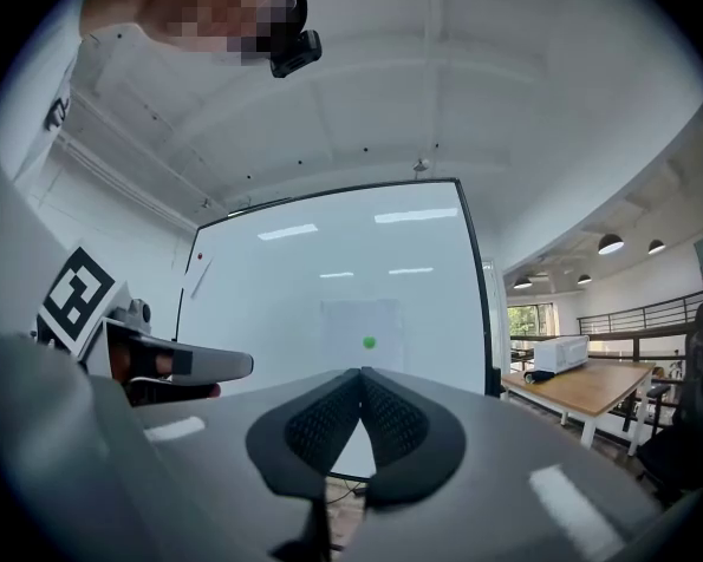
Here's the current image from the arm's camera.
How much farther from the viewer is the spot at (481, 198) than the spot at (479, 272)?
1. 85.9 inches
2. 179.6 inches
1
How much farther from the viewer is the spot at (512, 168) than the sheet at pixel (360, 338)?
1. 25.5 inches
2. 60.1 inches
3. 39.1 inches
2
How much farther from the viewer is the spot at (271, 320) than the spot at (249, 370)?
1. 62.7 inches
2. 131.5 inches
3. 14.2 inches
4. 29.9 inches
3
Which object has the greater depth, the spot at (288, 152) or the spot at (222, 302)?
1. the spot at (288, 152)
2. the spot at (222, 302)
1
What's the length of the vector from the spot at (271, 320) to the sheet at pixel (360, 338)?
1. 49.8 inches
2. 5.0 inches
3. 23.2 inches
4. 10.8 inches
4
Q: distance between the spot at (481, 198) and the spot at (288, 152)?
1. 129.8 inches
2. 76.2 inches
1
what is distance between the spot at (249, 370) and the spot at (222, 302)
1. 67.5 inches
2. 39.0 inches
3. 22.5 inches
3
